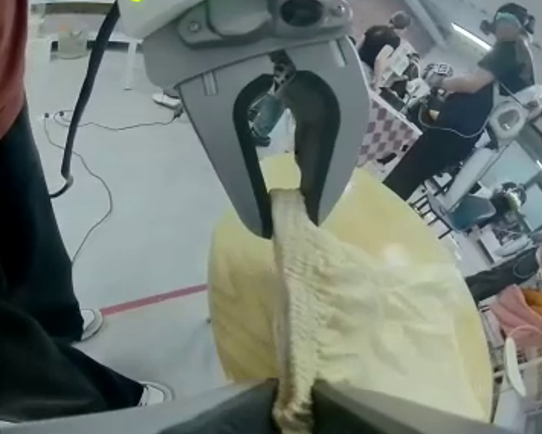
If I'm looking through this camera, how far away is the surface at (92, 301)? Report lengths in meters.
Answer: 0.773 m
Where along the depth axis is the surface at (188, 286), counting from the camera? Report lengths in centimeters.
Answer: 96.3 cm
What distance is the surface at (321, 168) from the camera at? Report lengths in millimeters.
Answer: 133 mm
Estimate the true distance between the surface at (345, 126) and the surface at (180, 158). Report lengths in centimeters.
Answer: 155.6 cm
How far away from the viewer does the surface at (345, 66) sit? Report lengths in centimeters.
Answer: 11.3 cm
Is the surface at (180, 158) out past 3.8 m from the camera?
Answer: no
